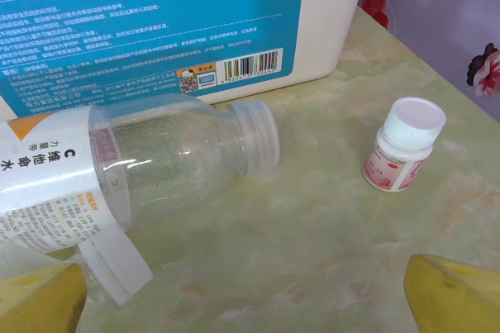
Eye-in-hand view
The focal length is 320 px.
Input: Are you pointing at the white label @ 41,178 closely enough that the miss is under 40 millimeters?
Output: no
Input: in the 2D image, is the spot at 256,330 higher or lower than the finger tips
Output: lower
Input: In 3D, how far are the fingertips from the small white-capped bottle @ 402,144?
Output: 115 millimeters
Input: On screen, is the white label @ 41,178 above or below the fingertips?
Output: above
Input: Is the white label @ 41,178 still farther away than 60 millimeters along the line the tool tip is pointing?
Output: no
